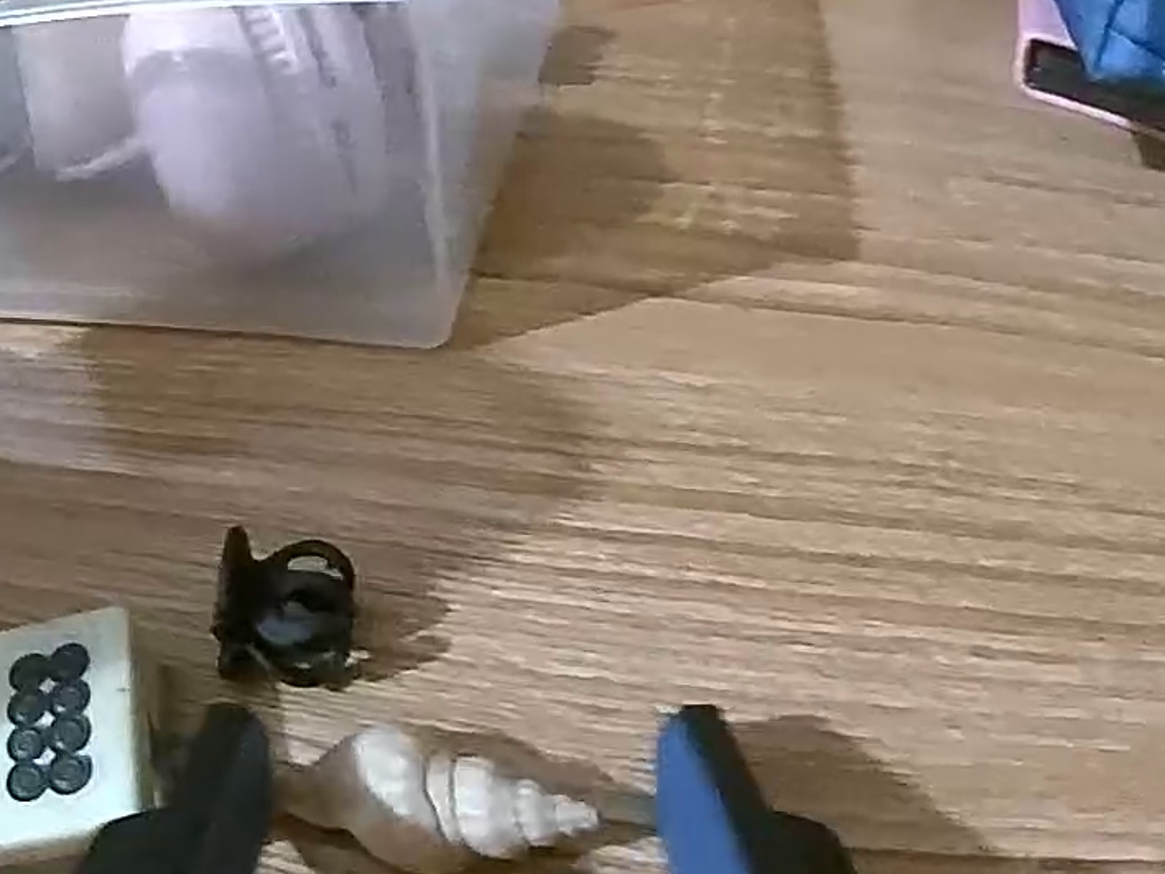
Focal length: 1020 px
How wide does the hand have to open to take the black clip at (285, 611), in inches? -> 0.8
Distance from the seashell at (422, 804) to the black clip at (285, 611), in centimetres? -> 3.6
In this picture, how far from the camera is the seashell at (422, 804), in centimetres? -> 11.4
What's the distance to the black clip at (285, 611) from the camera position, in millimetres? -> 137
